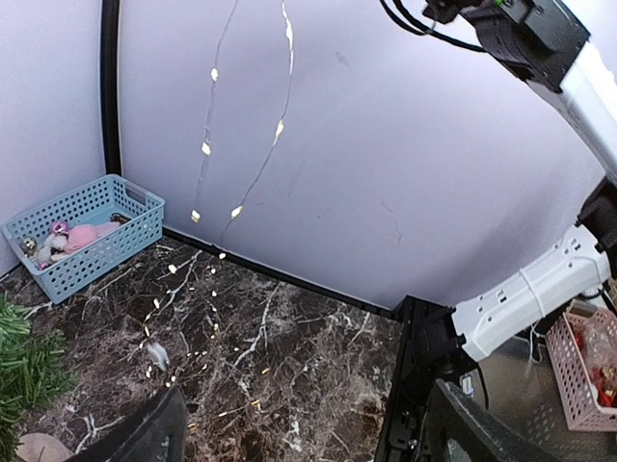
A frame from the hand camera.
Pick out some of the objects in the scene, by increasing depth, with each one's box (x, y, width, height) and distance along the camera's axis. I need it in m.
- pink plush toy: [63, 222, 58, 32]; 0.523 m
- light blue plastic basket: [2, 174, 163, 130]; 0.650 m

